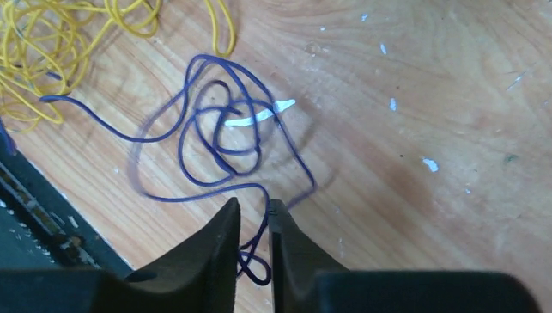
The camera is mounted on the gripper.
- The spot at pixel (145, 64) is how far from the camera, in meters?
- 0.177 meters.
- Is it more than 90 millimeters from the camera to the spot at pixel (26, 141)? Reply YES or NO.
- YES.
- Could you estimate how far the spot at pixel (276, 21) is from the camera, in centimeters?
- 15.2 centimeters.
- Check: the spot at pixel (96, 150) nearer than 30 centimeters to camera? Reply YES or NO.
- YES.
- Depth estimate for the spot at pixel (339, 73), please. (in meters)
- 0.146 meters.
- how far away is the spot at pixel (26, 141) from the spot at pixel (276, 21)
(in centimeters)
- 16.6 centimeters.
